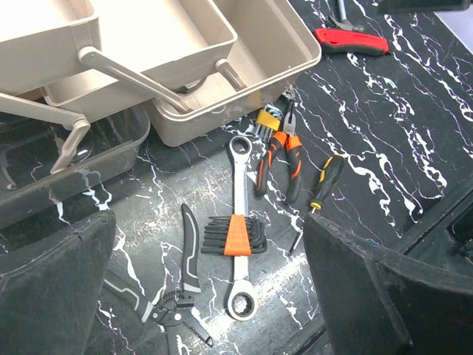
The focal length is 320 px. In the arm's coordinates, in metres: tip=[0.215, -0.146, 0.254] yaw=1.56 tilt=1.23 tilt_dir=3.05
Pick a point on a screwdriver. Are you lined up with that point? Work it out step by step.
Screwdriver: at (335, 164)
Spot straight below the gripper: (165, 264)
Gap right in the image ≈ 0.233 m
Gap up in the image ≈ 0.142 m
Image right, in the arm's axes = (cos(yaw), sin(yaw)) = (cos(1.56), sin(1.56)) = (0.011, 1.000)
Image up, in the arm's axes = (-sin(yaw), cos(yaw)) = (-1.000, 0.011)
Move = gap right × image right + gap up × image up = 0.233 × (0.011, 1.000) + 0.142 × (-1.000, 0.011) = (-0.139, 0.235) m
New position = tip + move = (0.215, -0.146) + (-0.139, 0.235) = (0.076, 0.089) m
Distance to move = √((-0.139)² + 0.235²) = 0.273 m
Lined up (within 0.02 m)? 0.273 ≥ 0.02, so no
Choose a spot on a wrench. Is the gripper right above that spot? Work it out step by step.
Wrench: at (241, 292)
Spot straight below the gripper: (165, 264)
Gap right in the image ≈ 0.087 m
Gap up in the image ≈ -0.030 m
Image right, in the arm's axes = (cos(yaw), sin(yaw)) = (cos(1.56), sin(1.56)) = (0.011, 1.000)
Image up, in the arm's axes = (-sin(yaw), cos(yaw)) = (-1.000, 0.011)
Move = gap right × image right + gap up × image up = 0.087 × (0.011, 1.000) + (-0.030) × (-1.000, 0.011) = (0.031, 0.087) m
New position = tip + move = (0.215, -0.146) + (0.031, 0.087) = (0.246, -0.059) m
Distance to move = √(0.031² + 0.087²) = 0.092 m
Lined up (within 0.02 m)? 0.092 ≥ 0.02, so no
